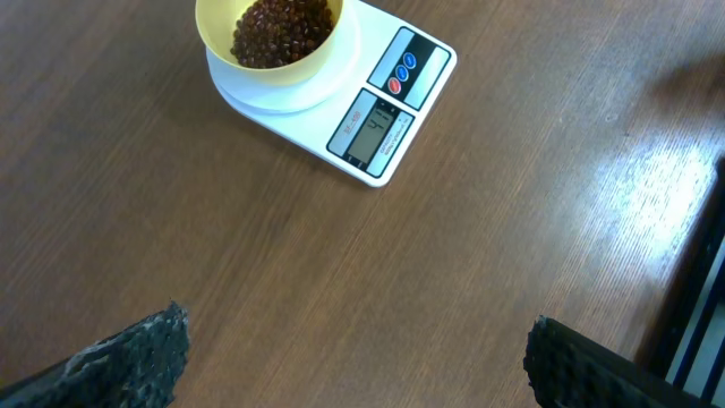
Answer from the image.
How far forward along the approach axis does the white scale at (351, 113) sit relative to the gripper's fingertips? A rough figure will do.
About 26 centimeters
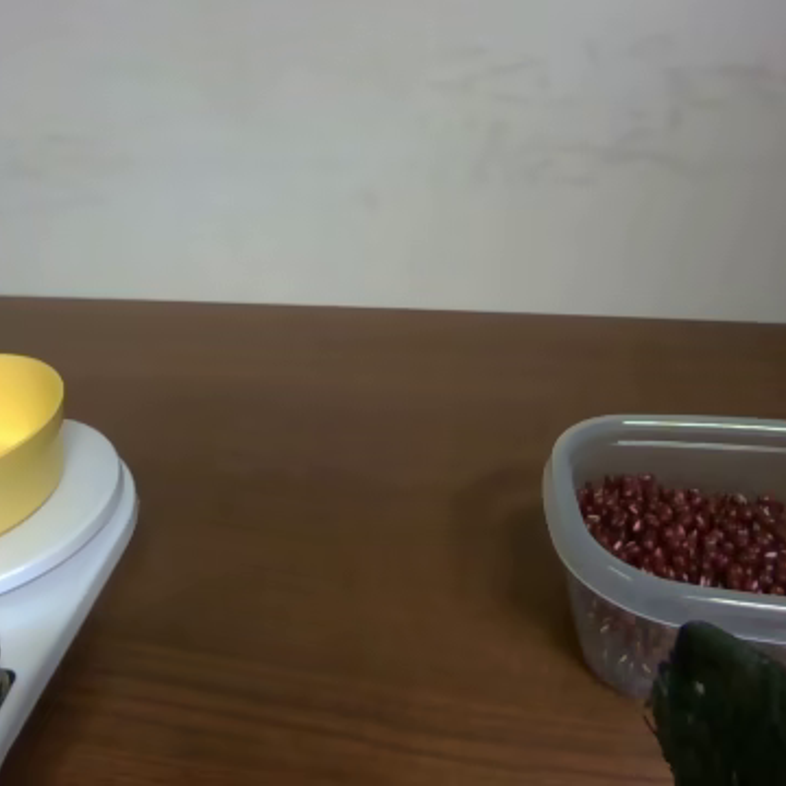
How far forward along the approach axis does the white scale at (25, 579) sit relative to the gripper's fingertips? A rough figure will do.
About 17 centimeters
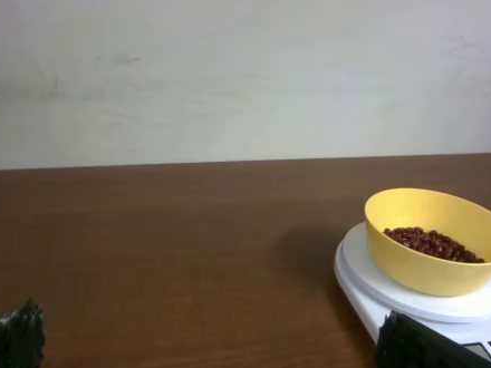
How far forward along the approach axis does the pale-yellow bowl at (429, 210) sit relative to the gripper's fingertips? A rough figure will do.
About 25 centimeters
